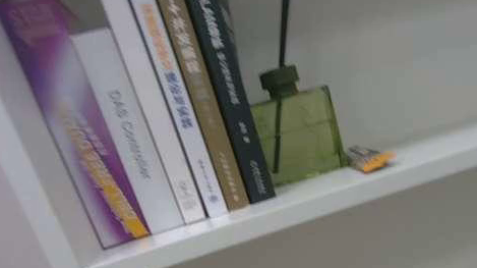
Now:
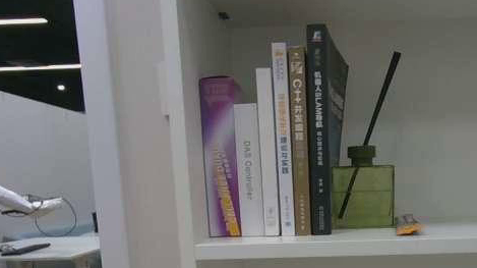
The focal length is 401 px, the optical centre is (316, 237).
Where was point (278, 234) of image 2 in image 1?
[204, 217]
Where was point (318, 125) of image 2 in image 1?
[217, 44]
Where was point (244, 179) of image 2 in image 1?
[128, 151]
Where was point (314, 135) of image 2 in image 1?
[215, 59]
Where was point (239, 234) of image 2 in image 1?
[147, 233]
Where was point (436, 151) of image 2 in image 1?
[360, 63]
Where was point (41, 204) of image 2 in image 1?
out of view
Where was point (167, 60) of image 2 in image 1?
out of view
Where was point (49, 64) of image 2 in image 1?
out of view
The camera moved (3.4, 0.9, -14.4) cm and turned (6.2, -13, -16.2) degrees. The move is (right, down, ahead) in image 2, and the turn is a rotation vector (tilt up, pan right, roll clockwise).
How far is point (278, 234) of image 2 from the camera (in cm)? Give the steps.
Match in image 1: (204, 217)
Lens distortion: small
Without the rotation = (204, 217) rotated by (-6.2, 13, 16.2) degrees = (300, 243)
Shift in x = 300 - 278 = 22 px
Pixels from centre = 300 - 316 = -16 px
Depth = (focal length × move right - pixels from centre × move ahead) / shift = (401 × 3.4 - (-16) × (-14.4)) / 22 = (1363.4 - 230.4) / 22 = 1133 / 22 = 51.5 cm
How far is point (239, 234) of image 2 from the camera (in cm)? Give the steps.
Match in image 1: (147, 233)
Lens distortion: small
Without the rotation = (147, 233) rotated by (-6.2, 13, 16.2) degrees = (247, 243)
Shift in y = 243 - 234 = 9 px, too small to triangulate
Estimated depth ≈ 53.0 cm
